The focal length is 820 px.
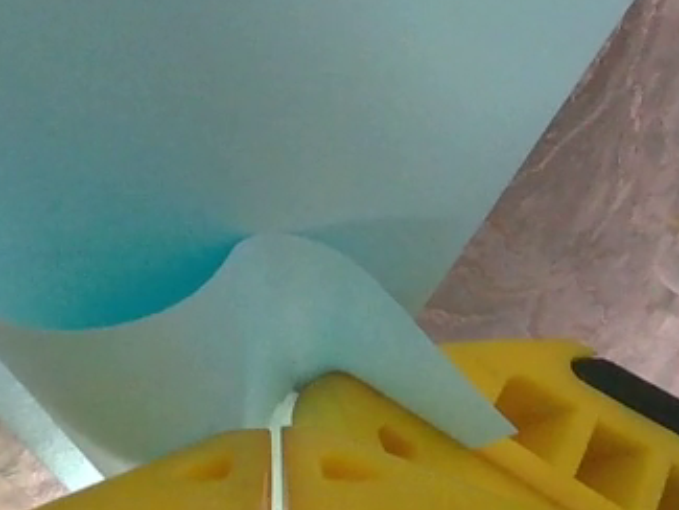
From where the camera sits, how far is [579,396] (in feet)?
0.41

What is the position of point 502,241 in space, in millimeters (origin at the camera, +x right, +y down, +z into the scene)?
(29, -3, 153)

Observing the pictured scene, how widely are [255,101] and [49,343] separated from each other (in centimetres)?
3.2

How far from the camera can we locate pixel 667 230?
0.760ft

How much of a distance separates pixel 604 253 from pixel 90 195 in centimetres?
15.4

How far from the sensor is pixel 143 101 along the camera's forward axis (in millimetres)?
72

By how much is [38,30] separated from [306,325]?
0.06 metres

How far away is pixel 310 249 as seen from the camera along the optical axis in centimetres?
10.5

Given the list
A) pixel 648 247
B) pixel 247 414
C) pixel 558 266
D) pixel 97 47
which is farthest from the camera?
pixel 648 247

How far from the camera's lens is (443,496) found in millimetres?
75

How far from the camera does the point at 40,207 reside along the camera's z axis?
0.07 meters

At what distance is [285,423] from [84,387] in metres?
0.04

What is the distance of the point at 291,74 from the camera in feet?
0.27

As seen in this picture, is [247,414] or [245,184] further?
[247,414]

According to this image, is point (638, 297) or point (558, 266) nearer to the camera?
point (558, 266)

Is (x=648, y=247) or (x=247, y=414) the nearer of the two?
(x=247, y=414)

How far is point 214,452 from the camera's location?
3.31 inches

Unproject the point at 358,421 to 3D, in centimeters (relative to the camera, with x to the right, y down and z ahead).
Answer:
(0.2, 2.2, 11.5)

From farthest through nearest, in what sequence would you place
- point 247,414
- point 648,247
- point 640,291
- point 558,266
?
point 640,291, point 648,247, point 558,266, point 247,414

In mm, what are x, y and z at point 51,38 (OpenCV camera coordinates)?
(-23, -17, 61)

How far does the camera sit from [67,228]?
75mm

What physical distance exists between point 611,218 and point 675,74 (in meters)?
0.04

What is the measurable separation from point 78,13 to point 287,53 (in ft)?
0.08
